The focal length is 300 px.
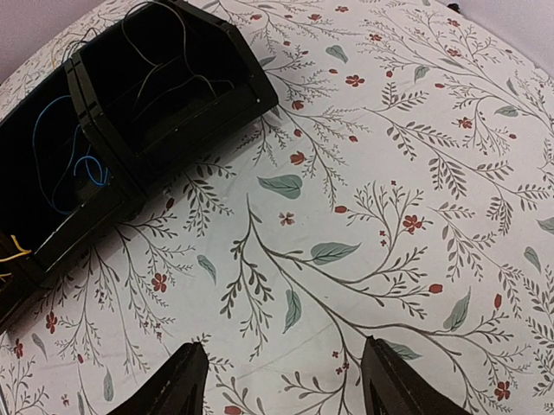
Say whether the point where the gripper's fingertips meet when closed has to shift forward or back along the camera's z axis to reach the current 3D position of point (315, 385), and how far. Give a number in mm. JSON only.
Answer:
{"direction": "forward", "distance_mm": 62}

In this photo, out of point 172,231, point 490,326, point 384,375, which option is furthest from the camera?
point 172,231

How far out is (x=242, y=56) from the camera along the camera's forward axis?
0.192 metres

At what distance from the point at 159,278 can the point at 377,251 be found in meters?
0.153

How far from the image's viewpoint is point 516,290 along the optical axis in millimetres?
155

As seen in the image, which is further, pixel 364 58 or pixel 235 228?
pixel 364 58

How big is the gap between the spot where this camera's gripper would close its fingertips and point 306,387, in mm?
86

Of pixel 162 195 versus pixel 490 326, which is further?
pixel 162 195

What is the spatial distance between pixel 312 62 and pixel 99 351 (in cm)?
31.7

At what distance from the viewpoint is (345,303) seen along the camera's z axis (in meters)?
0.174

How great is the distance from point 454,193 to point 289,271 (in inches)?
5.28

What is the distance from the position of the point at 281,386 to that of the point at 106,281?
0.504ft

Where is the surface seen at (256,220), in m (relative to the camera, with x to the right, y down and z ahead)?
(-0.015, 0.010, 0.206)

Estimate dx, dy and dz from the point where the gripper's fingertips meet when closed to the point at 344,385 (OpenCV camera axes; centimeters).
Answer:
(3.9, 5.6, 6.0)

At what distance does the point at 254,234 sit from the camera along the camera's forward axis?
20.1 cm

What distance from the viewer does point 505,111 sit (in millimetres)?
216

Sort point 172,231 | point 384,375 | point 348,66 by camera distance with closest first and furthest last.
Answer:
point 384,375, point 172,231, point 348,66

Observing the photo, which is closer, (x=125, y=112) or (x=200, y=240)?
(x=200, y=240)

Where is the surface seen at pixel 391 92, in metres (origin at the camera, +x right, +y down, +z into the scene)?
(0.102, -0.102, 0.239)

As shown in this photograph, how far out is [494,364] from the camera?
13.9cm

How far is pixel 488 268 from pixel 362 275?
94 mm

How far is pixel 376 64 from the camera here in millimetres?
256

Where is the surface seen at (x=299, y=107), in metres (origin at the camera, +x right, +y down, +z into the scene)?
(0.018, -0.084, 0.243)

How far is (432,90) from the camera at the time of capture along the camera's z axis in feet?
0.770

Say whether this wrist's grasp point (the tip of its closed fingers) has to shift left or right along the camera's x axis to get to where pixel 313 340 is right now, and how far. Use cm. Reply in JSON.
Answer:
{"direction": "right", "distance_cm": 2.0}

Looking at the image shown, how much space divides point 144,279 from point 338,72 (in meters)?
0.246

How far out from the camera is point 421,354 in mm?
153
